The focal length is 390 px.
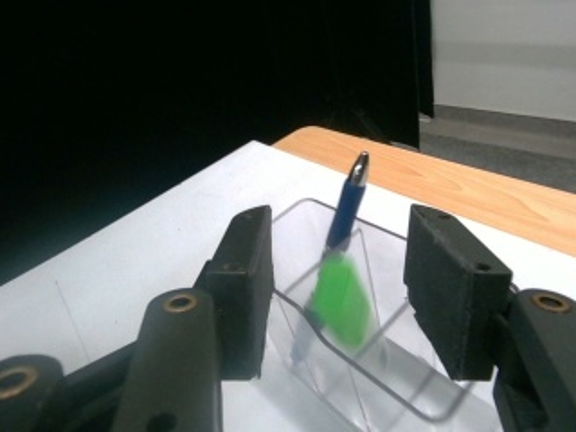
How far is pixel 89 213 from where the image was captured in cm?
107.7

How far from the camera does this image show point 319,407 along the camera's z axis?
234 mm

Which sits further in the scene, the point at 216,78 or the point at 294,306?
the point at 216,78

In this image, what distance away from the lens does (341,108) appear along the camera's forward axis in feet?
4.680

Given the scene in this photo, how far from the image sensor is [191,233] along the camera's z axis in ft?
1.378

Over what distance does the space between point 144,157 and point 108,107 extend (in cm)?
16.3

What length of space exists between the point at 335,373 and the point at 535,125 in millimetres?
1678

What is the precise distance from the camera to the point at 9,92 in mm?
879

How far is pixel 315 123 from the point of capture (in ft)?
4.804

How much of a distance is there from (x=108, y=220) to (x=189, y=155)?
0.297m

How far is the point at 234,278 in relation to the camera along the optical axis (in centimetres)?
7.2

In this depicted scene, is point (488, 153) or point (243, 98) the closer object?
point (243, 98)

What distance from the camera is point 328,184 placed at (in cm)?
43.0

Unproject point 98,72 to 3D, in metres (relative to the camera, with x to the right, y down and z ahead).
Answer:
(-0.463, -0.351, 0.973)

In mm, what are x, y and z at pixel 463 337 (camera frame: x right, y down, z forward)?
(34, 24, 74)

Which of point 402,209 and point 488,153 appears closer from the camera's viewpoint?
point 402,209

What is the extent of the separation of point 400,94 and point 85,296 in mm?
1111

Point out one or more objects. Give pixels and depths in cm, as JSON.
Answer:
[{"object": "blue pen", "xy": [348, 204], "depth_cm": 19.5}]
